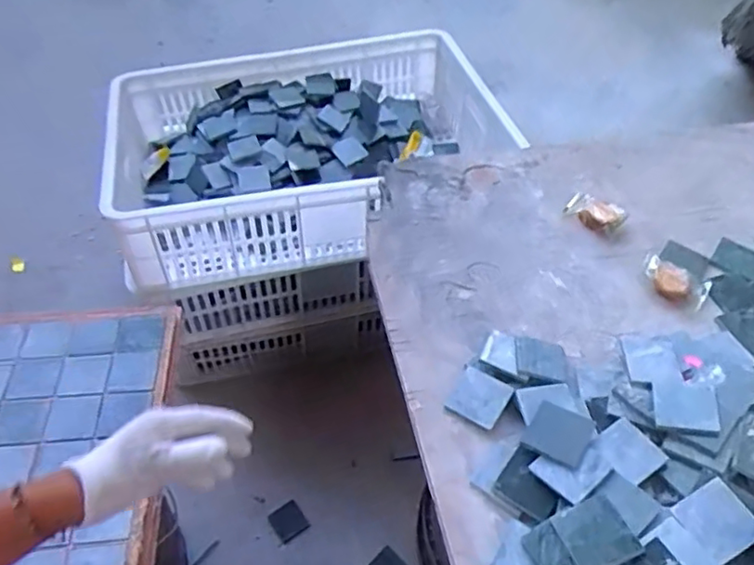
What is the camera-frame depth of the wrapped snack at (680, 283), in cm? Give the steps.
Edge pixels: (644, 268), (707, 298)
Physical span across the view ≈ 8.0 cm
Span in the image = √((707 − 644)² + (298 − 268)²) = 70 px
Focal length ≈ 610 px
Depth = focal length × physical span / span in the image = 610 × 8.0 / 70 = 69.7 cm
